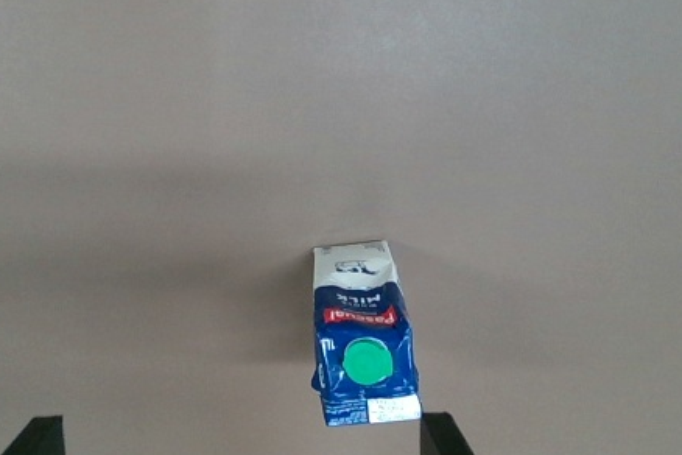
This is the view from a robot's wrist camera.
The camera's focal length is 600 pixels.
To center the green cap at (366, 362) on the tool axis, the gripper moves 2.8 in to the right and 3.2 in down.
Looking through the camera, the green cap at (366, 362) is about 16.7 in away.
